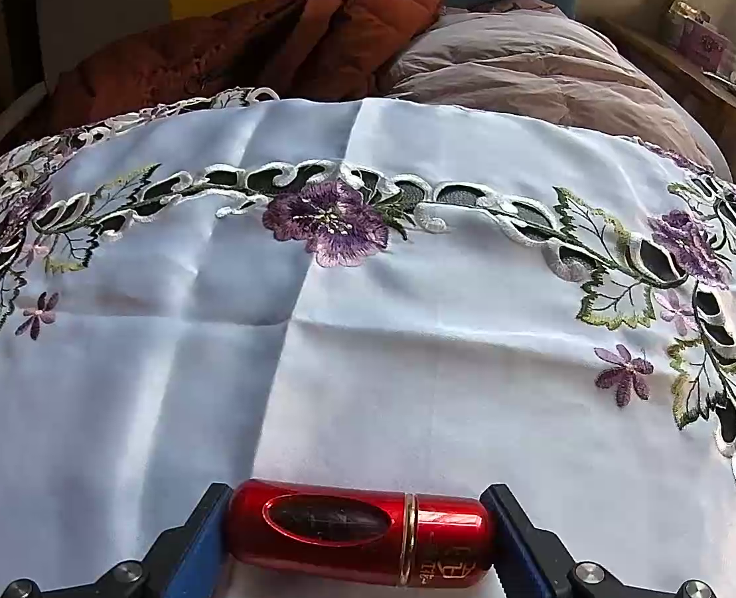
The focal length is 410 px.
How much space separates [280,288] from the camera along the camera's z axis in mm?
156

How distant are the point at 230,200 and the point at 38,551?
176 mm

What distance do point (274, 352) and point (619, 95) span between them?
41.0cm

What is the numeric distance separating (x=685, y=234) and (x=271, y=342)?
0.242m

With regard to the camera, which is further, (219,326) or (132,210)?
(132,210)

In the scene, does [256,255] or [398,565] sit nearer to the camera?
[398,565]

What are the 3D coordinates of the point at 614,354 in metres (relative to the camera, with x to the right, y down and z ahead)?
(0.099, 0.018, 0.141)

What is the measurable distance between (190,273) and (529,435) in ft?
0.479

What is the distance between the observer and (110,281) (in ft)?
0.527

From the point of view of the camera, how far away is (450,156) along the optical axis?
21.8 cm

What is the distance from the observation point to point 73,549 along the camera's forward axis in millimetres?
90

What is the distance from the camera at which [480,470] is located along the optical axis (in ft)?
0.376

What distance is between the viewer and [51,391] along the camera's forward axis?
0.126 m

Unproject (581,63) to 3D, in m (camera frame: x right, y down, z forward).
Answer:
(0.219, -0.260, 0.335)

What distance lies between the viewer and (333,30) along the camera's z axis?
0.395 m

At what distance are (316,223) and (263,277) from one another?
0.122 ft

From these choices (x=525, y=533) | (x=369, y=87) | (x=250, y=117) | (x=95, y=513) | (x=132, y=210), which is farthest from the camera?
(x=369, y=87)

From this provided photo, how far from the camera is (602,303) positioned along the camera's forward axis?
15.7 centimetres

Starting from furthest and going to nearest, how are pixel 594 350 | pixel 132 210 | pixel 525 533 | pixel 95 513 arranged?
pixel 132 210
pixel 594 350
pixel 95 513
pixel 525 533

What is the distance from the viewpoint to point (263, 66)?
1.361ft

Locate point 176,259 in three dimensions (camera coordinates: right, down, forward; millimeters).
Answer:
(-85, -20, 168)

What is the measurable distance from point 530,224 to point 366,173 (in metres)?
0.084
